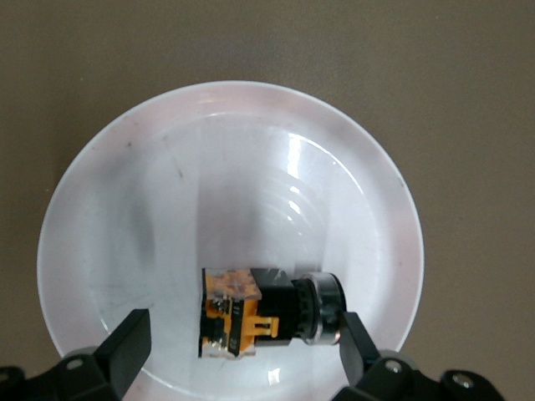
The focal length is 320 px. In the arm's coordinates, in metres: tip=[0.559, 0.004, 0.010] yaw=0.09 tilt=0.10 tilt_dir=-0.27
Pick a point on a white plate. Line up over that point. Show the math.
White plate: pixel (218, 175)
Spot straight below the gripper: (248, 319)
Error right in the image ~ -0.013 m
Error up in the image ~ 0.072 m
Image right, in the arm's axes = (cos(yaw), sin(yaw)) = (cos(0.09), sin(0.09)) = (0.996, 0.090)
Image up, in the arm's axes = (-sin(yaw), cos(yaw)) = (-0.090, 0.996)
Move = error right * image right + error up * image up = -0.013 * (0.996, 0.090) + 0.072 * (-0.090, 0.996) = (-0.019, 0.071) m
Goal = tip + move = (0.559, 0.004) + (-0.019, 0.071) = (0.540, 0.075) m
Length of the move = sqrt((-0.019)**2 + 0.071**2) = 0.073 m
Lined up before the move (within 0.02 m)? 0.073 >= 0.02, so no
